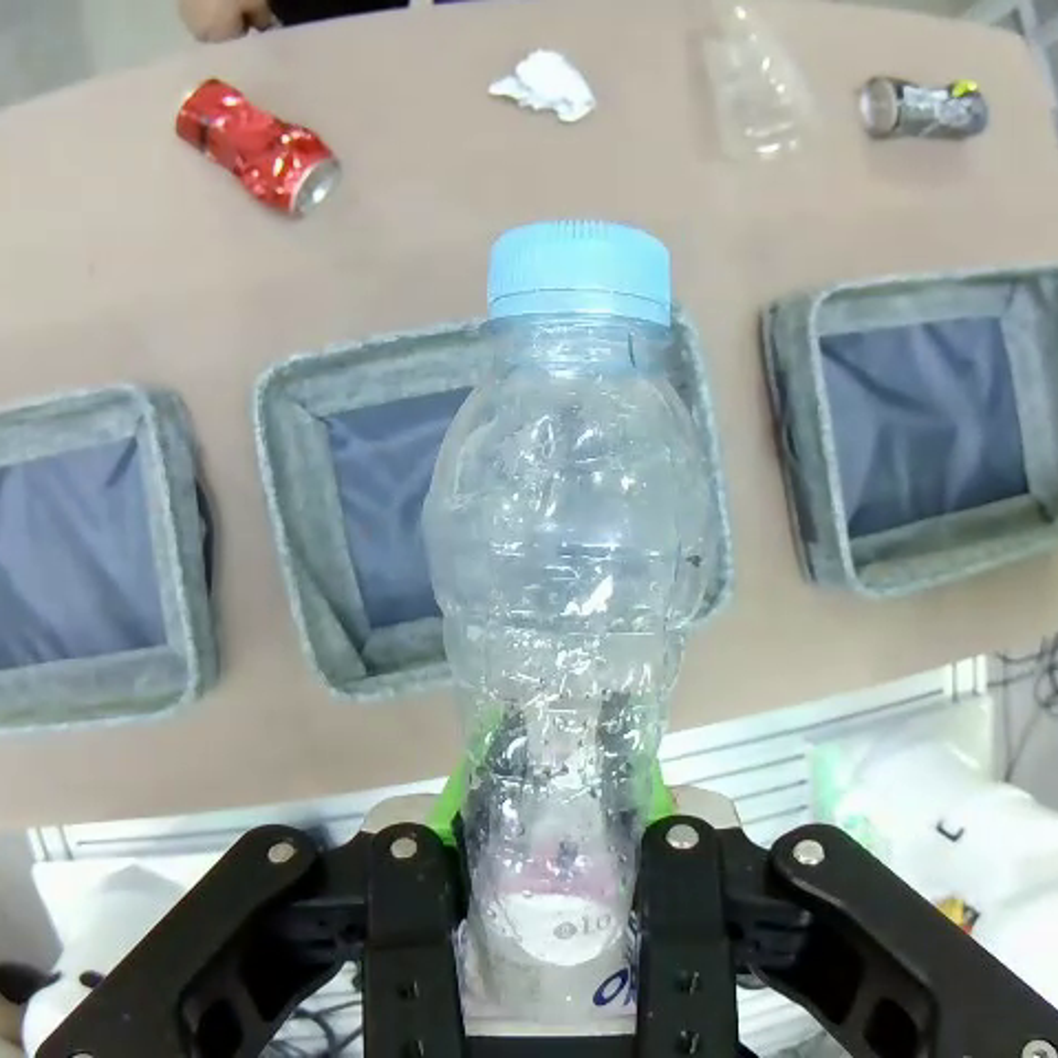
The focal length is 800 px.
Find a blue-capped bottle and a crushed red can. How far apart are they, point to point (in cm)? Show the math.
Blue-capped bottle: at (571, 519), depth ≈ 10.2 cm
Crushed red can: at (287, 166), depth ≈ 49.1 cm
Difference in the image plane ≈ 30.1 cm
Depth difference = 49.1 − 10.2 = 38.9 cm
Total distance = √(difference in the image plane² + depth difference²) = √(30.1² + 38.9²) = 49.2 cm
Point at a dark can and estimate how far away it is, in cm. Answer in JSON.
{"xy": [898, 109], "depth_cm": 52.4}
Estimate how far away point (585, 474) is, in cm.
10.3
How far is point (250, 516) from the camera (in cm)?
55.5
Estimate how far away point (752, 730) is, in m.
0.763
